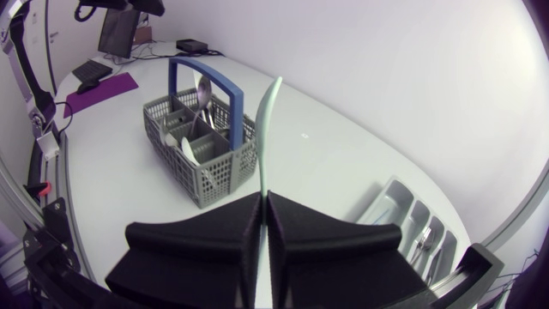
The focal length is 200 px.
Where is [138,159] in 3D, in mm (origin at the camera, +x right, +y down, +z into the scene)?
(-296, 34, 381)

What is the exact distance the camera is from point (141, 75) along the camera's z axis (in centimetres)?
72.8

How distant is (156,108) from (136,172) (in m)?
0.14

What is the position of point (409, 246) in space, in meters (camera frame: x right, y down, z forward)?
(0.314, 0.225, 0.298)

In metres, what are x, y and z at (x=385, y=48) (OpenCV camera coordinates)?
(0.412, -0.334, 0.524)

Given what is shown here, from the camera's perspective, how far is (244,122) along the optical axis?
14.57 inches

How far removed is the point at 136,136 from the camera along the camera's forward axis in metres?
0.43

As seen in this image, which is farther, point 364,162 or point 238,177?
point 364,162

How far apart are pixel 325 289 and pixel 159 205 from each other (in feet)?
1.19

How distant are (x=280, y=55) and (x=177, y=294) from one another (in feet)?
3.01

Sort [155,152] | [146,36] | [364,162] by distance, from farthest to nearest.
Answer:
1. [146,36]
2. [364,162]
3. [155,152]

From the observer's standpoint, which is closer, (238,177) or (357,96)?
(238,177)

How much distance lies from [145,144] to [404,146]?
2.781 ft

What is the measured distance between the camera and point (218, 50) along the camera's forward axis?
108.8 cm

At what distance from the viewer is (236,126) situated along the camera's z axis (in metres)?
0.27

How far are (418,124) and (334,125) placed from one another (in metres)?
0.32

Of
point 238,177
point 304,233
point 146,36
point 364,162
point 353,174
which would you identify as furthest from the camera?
point 146,36

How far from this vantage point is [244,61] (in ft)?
3.25

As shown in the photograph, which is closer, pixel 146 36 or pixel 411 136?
pixel 411 136

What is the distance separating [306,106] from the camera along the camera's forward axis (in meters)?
0.72

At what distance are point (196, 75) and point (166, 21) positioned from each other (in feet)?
5.33

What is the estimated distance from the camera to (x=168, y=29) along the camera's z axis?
56.14 inches

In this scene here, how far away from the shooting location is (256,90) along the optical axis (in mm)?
747
